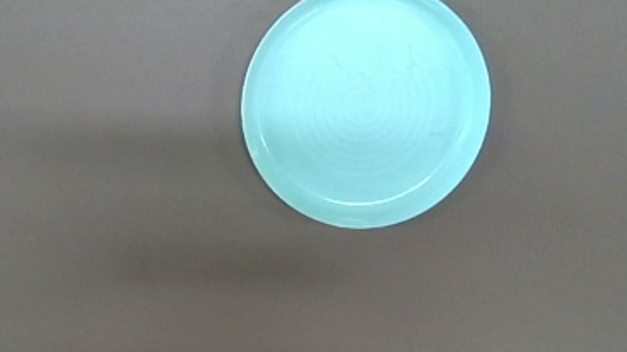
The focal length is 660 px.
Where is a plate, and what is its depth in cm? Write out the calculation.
Pixel: (364, 103)
Edges: (241, 104), (489, 104)
Size in pixels = 489 − 241 = 248 px
Actual size ≈ 18.5 cm
Distance from the camera = focal length × actual size / size in pixels = 660 × 18.5 / 248 = 49.2 cm
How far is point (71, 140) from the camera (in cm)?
50.7
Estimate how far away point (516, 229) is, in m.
0.523
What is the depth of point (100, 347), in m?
0.550
